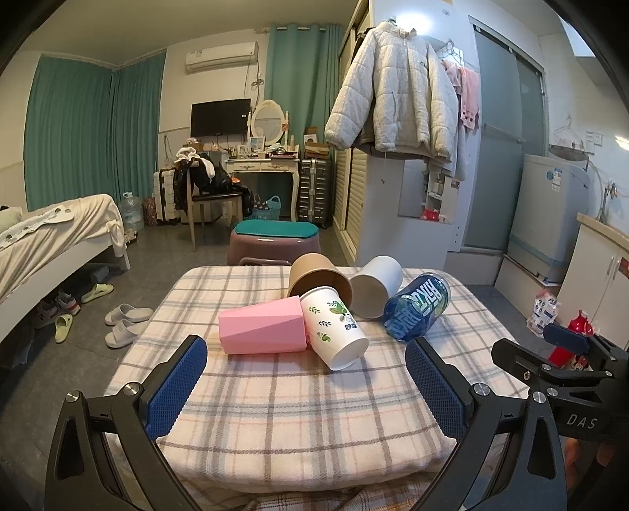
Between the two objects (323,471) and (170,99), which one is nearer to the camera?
(323,471)

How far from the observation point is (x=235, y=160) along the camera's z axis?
216.4 cm

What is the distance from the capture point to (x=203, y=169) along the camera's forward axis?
1.589 m

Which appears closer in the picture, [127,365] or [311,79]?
[127,365]

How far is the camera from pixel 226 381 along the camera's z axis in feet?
0.774

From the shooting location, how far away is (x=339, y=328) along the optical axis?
0.817 feet

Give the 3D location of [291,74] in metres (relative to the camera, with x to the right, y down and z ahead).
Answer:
(-0.154, -2.227, 2.102)

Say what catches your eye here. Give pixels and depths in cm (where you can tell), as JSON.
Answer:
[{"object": "teal cushion", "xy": [276, 228], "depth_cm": 88.2}, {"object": "bed", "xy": [51, 243]}, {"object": "plaid-covered table", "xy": [274, 412], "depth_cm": 20.7}, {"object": "blue printed cup", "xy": [416, 309], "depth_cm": 27.6}, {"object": "hanging jacket", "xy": [393, 90], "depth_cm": 81.5}, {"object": "pink faceted cup", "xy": [262, 328], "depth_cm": 25.3}]

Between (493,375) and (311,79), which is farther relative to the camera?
(311,79)

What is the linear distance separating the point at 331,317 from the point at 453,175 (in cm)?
130.5

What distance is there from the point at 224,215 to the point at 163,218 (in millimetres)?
750

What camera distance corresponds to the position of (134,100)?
208.6 cm

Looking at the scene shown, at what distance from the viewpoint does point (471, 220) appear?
132.8 cm

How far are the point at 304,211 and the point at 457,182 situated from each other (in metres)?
1.537

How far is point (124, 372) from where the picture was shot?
21.5 centimetres

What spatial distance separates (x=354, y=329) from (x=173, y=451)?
22.4 cm

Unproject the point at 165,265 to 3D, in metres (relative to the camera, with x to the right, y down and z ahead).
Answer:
(-1.054, -0.030, 1.608)

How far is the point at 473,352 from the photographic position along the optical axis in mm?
273
